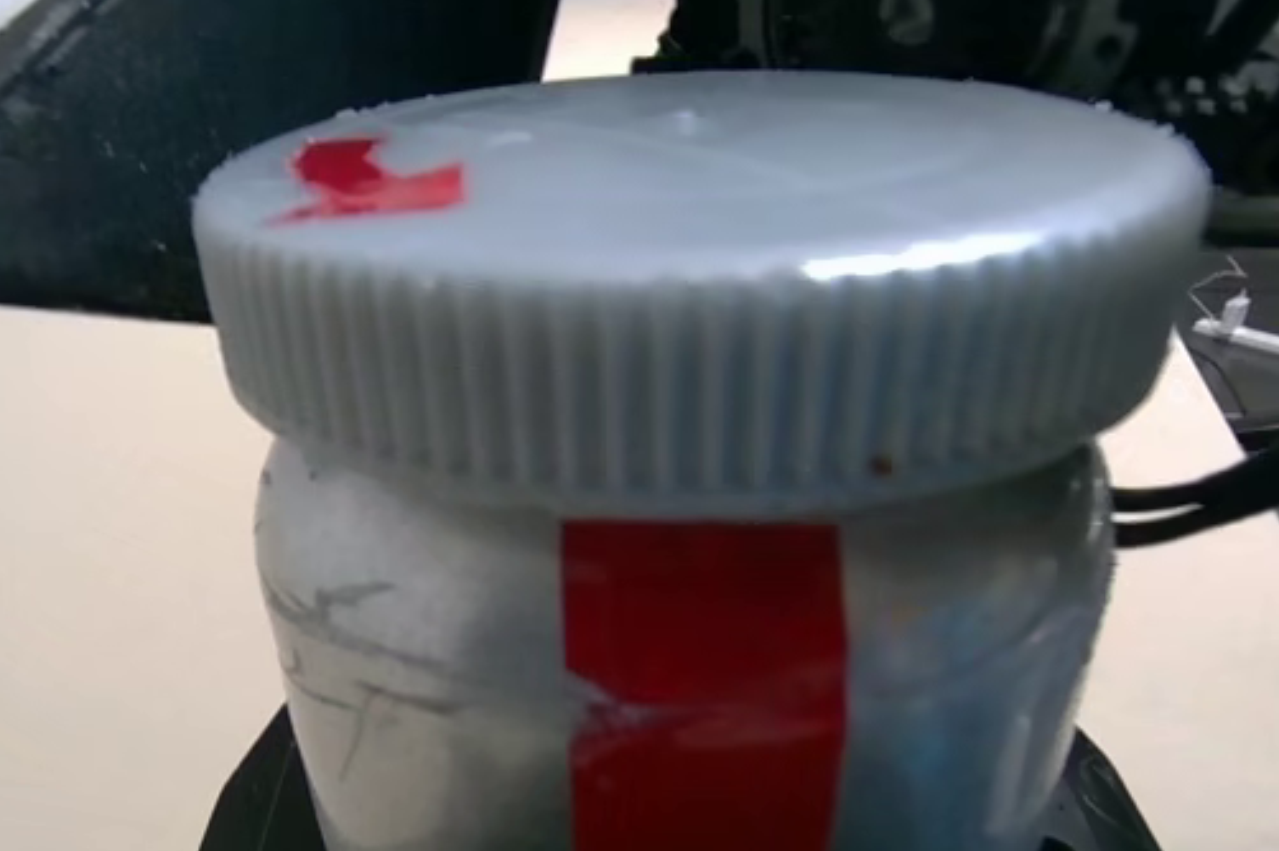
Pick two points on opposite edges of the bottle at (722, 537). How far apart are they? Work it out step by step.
True size ≈ 5.8 cm
Edges: (256, 537), (1109, 537)
Apparent size = 1109 − 256 = 853 px
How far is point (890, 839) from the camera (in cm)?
6.4
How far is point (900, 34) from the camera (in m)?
0.103
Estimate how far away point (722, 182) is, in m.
0.060
